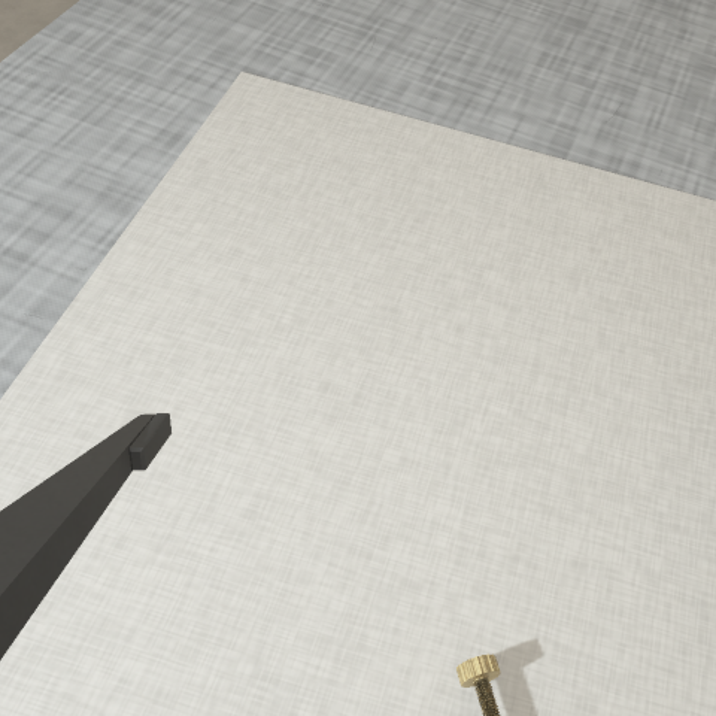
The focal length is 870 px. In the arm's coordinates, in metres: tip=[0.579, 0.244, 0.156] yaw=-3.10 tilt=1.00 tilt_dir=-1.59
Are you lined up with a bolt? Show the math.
Bolt: at (481, 680)
Where the gripper would land if it went straight down: (406, 712)
Offset right in the image: about 0.024 m
Offset up in the image: about 0.009 m
Image right, in the arm's axes = (cos(yaw), sin(yaw)) = (cos(-3.10), sin(-3.10)) = (-0.999, -0.042)
Image up, in the arm's axes = (-sin(yaw), cos(yaw)) = (0.042, -0.999)
Move = offset right * image right + offset up * image up = 0.024 * (-0.999, -0.042) + 0.009 * (0.042, -0.999) = (-0.024, -0.010) m
Goal = tip + move = (0.579, 0.244) + (-0.024, -0.010) = (0.555, 0.234) m
Length of the move = sqrt((-0.024)^2 + (-0.010)^2) = 0.026 m
Lined up (within 0.02 m)? 0.026 >= 0.02, so no
